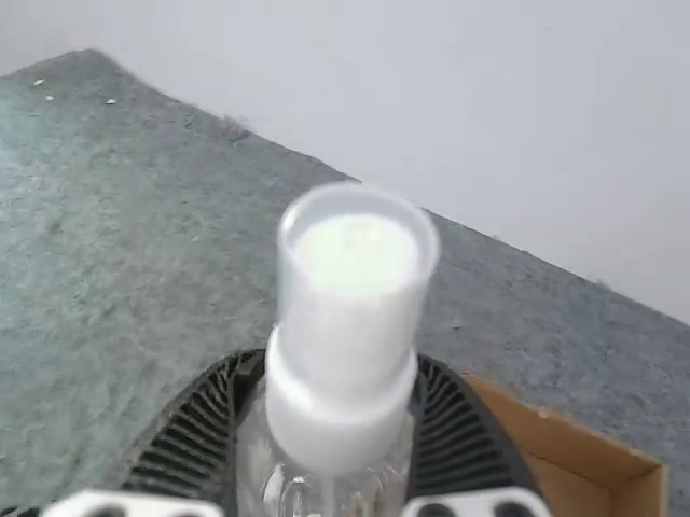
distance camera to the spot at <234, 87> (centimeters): 53.4
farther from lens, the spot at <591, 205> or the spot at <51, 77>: spot at <51, 77>
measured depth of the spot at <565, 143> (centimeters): 38.4
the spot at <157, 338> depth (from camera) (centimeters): 37.5
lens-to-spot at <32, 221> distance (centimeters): 43.9
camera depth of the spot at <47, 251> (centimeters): 41.8
